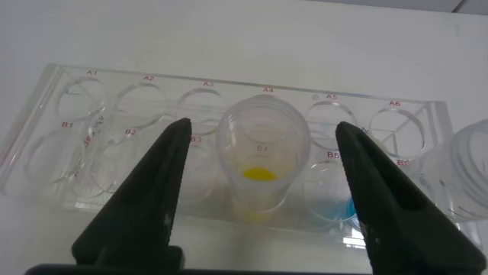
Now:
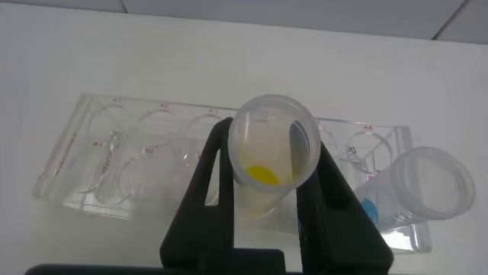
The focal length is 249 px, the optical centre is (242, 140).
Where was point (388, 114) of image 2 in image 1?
[415, 88]
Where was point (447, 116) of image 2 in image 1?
[484, 91]
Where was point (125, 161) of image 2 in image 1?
[102, 145]
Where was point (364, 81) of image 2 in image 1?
[385, 50]
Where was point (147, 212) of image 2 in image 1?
hidden
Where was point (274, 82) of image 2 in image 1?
[281, 52]
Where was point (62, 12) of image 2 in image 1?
out of view
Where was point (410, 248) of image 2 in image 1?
hidden
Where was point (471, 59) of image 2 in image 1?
out of view
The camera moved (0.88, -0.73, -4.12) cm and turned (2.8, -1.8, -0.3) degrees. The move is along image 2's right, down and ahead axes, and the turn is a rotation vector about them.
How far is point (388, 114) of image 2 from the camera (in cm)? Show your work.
Match in image 1: (415, 88)
Lens distortion: small
Without the rotation = (415, 88) rotated by (-2.8, 1.8, 0.3) degrees = (425, 100)
Disparity in x = 425 − 388 = 37 px
Pixels from centre = 425 − 242 = 183 px
Depth = (focal length × move right − pixels from centre × move ahead) / disparity = (249 × 0.88 − 183 × (-4.12)) / 37 = (219.12 − (-753.96)) / 37 = 973.08 / 37 = 26.3 cm
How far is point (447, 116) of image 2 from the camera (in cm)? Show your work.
Match in image 1: (484, 91)
Lens distortion: small
Without the rotation = (484, 91) rotated by (-2.8, 1.8, 0.3) degrees = (498, 103)
Disparity in x = 498 − 447 = 51 px
Pixels from centre = 498 − 242 = 256 px
Depth = (focal length × move right − pixels from centre × move ahead) / disparity = (249 × 0.88 − 256 × (-4.12)) / 51 = (219.12 − (-1054.72)) / 51 = 1273.84 / 51 = 25.0 cm
